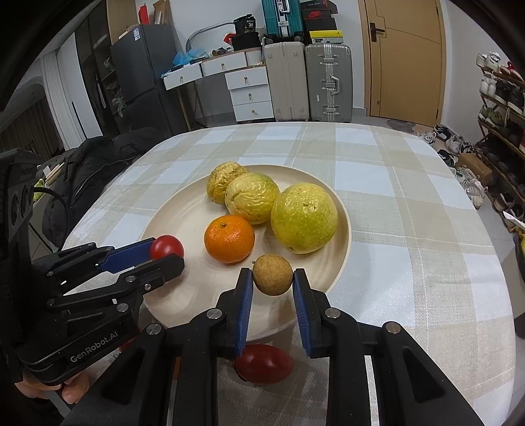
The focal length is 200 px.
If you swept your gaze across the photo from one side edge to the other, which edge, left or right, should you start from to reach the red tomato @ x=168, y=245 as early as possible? left
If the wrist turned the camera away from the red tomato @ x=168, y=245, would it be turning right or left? right
